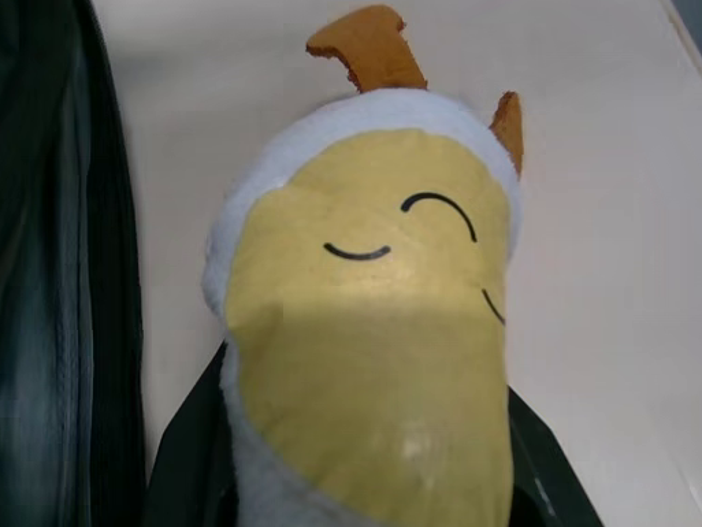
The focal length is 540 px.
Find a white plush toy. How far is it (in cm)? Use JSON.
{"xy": [360, 247], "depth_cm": 6.5}
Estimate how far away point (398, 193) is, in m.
0.068
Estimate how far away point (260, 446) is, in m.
0.061
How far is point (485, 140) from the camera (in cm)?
8.2
